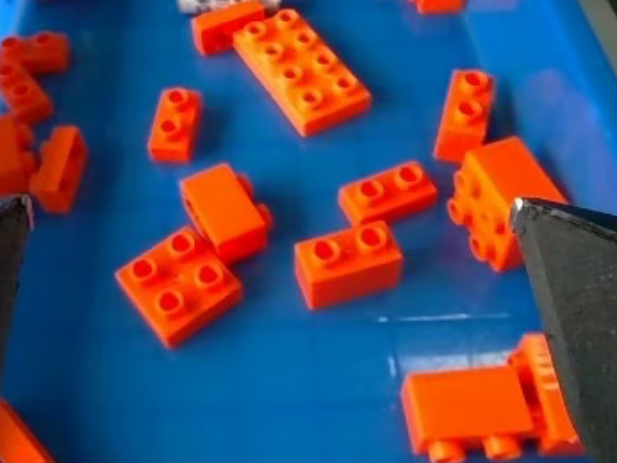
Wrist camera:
Operator: From the surface at (289, 324), how far is the surface at (377, 435), in cm?
Robot: 4.1 centimetres
Operator: In the actual world, the surface at (152, 454) is how far from the surface at (113, 358), in cm?
Robot: 3.2 centimetres
Operator: camera distance: the surface at (152, 454) less than the surface at (202, 45)? Yes or no?
Robot: yes
Operator: Judging from the image, how far is the surface at (296, 211) from the surface at (202, 45), in cm?
Robot: 8.8 centimetres
Operator: Of the two, the surface at (377, 435) and the surface at (537, 114), which is closest to the camera?
Robot: the surface at (377, 435)
Operator: Could you check if the surface at (296, 211) is closer to the camera than 60 centimetres? Yes or no?
Robot: yes
Operator: the depth at the surface at (289, 324), in cm?
Robot: 22.5 centimetres
